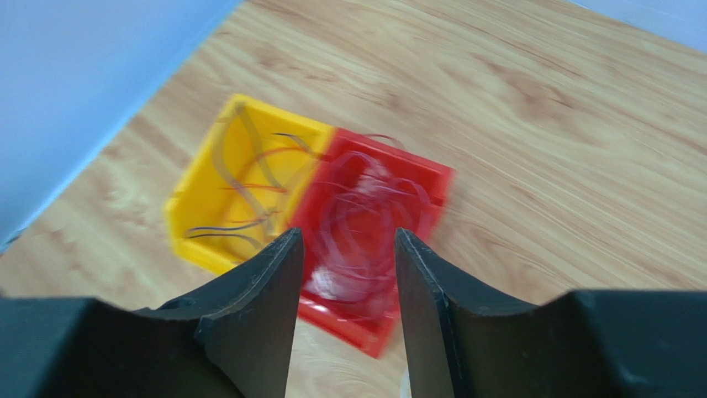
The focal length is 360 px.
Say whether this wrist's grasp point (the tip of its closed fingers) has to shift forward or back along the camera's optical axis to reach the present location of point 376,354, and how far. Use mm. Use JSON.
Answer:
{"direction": "forward", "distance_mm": 166}

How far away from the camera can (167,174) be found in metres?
0.45

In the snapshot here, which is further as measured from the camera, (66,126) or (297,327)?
(66,126)

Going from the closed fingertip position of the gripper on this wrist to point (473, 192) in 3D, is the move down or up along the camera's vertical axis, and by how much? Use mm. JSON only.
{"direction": "up", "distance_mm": 23}

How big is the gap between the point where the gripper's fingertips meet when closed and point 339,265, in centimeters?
23.4

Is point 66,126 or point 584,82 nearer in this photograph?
point 584,82

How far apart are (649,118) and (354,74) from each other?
0.34m

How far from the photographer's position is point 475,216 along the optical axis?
380 millimetres

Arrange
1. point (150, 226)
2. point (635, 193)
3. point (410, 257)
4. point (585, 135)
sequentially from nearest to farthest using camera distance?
point (410, 257) < point (635, 193) < point (585, 135) < point (150, 226)

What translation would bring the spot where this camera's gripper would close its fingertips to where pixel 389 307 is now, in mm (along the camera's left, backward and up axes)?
(-34, -141, -73)

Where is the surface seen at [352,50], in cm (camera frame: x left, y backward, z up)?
(-0.5, -47.1, 19.6)

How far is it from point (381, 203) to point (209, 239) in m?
0.20

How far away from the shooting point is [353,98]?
0.45 metres

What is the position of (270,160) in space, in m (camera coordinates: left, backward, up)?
(0.095, -0.431, 0.046)

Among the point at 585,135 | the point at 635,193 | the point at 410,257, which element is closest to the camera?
the point at 410,257

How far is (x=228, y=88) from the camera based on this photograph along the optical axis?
477 millimetres

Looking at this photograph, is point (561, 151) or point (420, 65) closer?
point (561, 151)

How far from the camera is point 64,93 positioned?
0.45m

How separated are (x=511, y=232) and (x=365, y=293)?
0.17 m

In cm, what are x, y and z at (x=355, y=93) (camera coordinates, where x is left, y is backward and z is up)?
(-0.9, -44.8, 13.1)

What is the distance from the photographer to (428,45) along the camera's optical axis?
458mm

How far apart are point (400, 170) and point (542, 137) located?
186 millimetres

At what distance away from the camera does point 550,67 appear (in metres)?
0.42

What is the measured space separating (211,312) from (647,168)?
46.2cm

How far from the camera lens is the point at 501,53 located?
0.44 m

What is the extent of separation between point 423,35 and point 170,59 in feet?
1.25

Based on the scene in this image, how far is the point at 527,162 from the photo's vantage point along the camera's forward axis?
1.283ft
